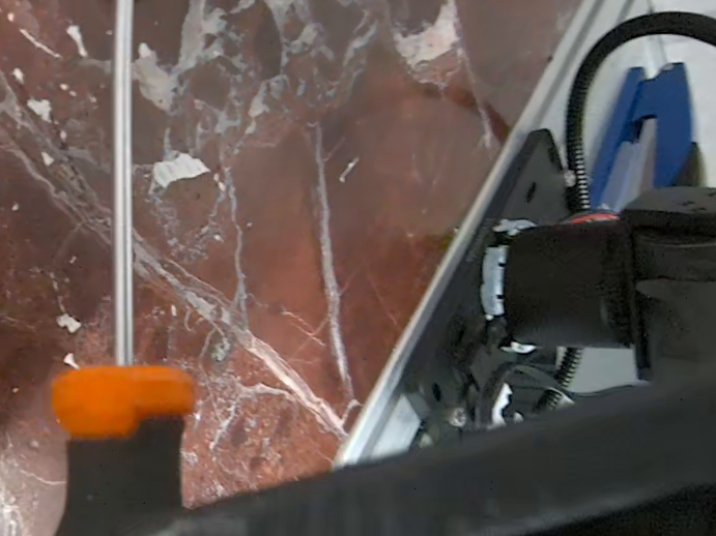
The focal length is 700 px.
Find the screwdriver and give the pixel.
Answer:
(121,410)

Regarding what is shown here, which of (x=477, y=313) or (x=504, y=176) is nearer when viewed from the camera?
(x=477, y=313)

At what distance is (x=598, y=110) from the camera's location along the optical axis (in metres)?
0.57

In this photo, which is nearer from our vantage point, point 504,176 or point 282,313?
point 282,313

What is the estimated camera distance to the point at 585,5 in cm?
56.7

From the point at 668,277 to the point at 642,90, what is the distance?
26.7cm

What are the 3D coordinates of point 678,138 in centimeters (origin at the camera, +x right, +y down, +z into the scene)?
(19.4, -7.5, 55.6)

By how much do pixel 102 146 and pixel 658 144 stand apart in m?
0.42

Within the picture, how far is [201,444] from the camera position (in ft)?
0.88

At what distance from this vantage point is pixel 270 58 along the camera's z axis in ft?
1.01

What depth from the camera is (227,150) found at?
0.936ft

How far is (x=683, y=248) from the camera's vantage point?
1.173ft

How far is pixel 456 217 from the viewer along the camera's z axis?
16.81 inches

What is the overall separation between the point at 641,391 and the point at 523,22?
1.426ft

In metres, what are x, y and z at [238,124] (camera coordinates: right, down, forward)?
(-0.050, -0.055, 0.291)

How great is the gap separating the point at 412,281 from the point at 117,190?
197 millimetres

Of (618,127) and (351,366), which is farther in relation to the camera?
(618,127)

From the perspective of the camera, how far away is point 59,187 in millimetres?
220
